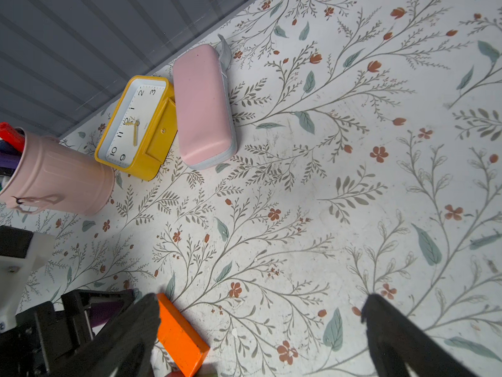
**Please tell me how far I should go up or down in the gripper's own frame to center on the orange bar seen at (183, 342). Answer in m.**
0.16 metres down

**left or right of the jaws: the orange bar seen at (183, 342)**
left

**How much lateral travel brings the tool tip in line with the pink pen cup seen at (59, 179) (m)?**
0.28 metres left

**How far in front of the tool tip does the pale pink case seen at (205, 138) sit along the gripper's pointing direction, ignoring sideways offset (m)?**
0.19 metres

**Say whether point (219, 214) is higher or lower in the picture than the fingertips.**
higher

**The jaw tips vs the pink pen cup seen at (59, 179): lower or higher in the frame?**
lower

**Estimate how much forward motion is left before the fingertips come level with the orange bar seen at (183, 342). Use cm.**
7 centimetres

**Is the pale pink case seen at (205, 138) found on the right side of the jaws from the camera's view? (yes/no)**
no

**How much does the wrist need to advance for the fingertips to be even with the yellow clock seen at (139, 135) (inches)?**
10 inches

